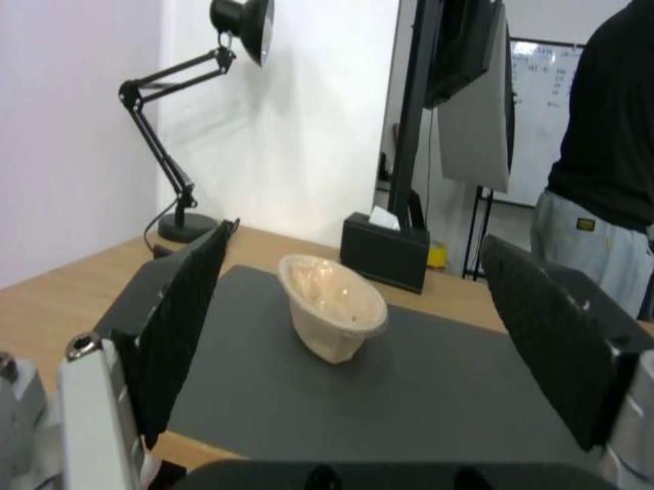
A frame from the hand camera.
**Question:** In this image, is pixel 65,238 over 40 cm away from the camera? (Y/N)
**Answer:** Y

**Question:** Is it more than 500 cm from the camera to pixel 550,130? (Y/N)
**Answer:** N

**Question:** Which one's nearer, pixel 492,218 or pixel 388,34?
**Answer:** Pixel 388,34 is the nearer one.

